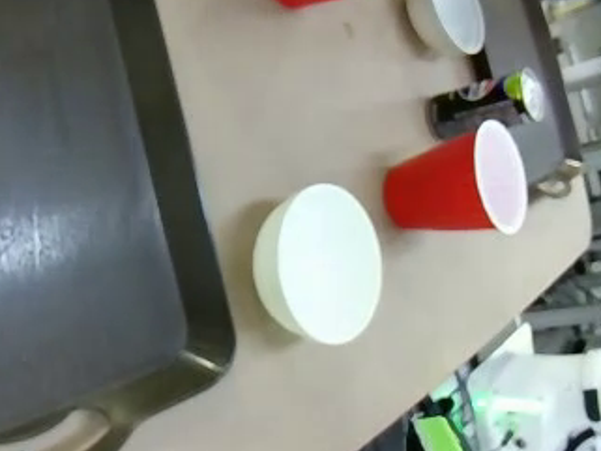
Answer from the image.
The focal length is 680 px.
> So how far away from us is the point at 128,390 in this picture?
That's 0.392 metres.
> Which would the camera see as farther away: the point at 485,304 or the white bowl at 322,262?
Farther: the point at 485,304
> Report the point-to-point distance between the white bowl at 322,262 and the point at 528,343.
It comes to 0.743 metres.
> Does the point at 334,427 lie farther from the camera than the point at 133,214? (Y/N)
Y
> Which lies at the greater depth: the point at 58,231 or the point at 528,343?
the point at 528,343
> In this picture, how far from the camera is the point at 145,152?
Somewhere near 0.423 metres.
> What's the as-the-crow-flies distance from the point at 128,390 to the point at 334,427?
Best guess: 0.202 metres.
